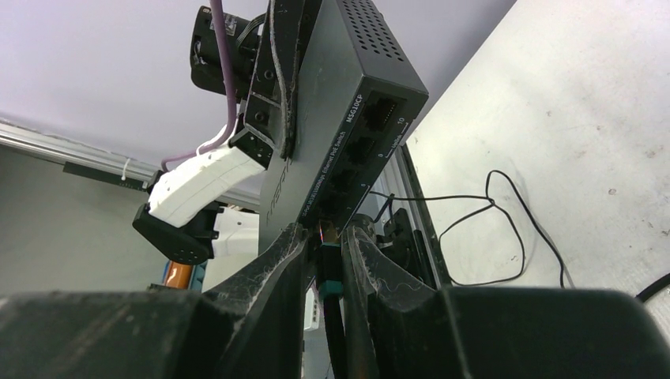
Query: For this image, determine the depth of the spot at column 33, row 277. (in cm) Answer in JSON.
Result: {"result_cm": 223.3}
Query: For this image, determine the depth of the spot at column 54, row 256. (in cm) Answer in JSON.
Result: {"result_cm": 236.3}
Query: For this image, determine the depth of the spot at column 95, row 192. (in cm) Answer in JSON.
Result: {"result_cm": 280.6}
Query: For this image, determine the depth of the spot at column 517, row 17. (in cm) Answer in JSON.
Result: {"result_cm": 54.2}
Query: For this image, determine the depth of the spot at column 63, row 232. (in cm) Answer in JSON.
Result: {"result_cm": 248.6}
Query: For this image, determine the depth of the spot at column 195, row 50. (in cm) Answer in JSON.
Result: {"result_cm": 29.9}
